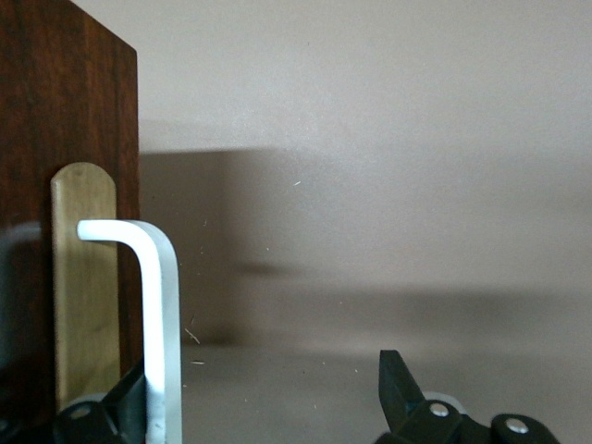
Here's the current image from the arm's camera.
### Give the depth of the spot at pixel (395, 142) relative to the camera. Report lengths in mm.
270 mm

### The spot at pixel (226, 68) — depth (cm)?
28.8 cm

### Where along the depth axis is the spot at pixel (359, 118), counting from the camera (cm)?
27.3 cm

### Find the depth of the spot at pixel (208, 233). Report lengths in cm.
29.3 cm

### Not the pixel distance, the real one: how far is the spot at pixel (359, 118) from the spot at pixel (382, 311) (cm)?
14.8 cm

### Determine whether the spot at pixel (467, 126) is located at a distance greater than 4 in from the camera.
Yes

